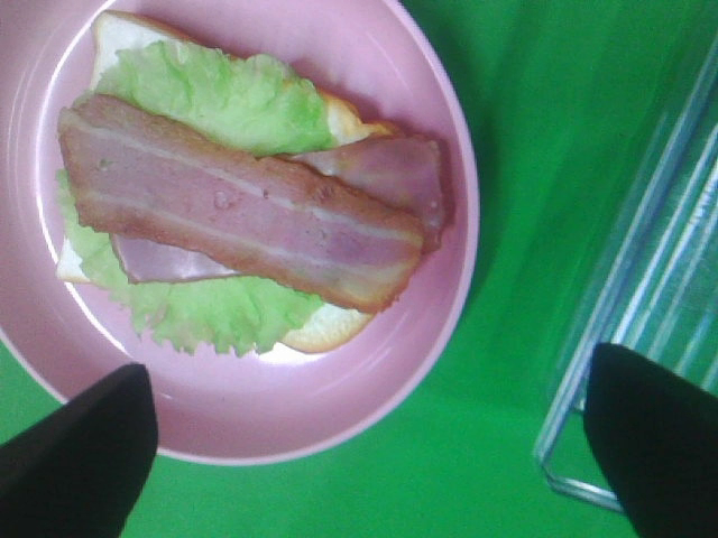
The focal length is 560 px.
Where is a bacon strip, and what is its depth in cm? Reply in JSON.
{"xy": [150, 179], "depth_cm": 19.7}
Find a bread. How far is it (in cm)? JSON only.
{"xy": [332, 325], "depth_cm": 21.0}
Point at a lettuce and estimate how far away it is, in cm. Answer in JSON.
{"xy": [252, 105], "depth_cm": 19.2}
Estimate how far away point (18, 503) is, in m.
0.08
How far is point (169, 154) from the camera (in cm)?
19.5
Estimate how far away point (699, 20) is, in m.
0.18
